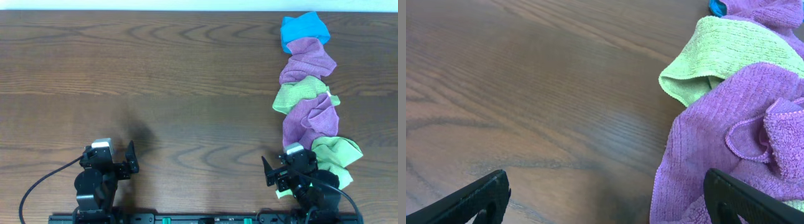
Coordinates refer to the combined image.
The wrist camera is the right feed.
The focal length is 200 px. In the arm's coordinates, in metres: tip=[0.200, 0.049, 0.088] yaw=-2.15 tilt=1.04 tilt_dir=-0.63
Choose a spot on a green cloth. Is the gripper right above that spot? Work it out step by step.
Green cloth: pixel (726, 53)
Spot straight below the gripper: (592, 216)
Error right in the picture ~ 0.141 m
Error up in the picture ~ 0.158 m
Picture right, in the arm's axes = (cos(yaw), sin(yaw)) = (cos(-2.15), sin(-2.15)) = (-0.547, -0.837)
Picture up, in the arm's axes = (-sin(yaw), cos(yaw)) = (0.837, -0.547)
Move = error right * picture right + error up * picture up = 0.141 * (-0.547, -0.837) + 0.158 * (0.837, -0.547) = (0.055, -0.204) m
Goal = tip + move = (0.200, 0.049) + (0.055, -0.204) = (0.255, -0.155) m
Distance to move = sqrt(0.055**2 + (-0.204)**2) = 0.211 m
Lined up (within 0.02 m)? 0.211 >= 0.02, so no
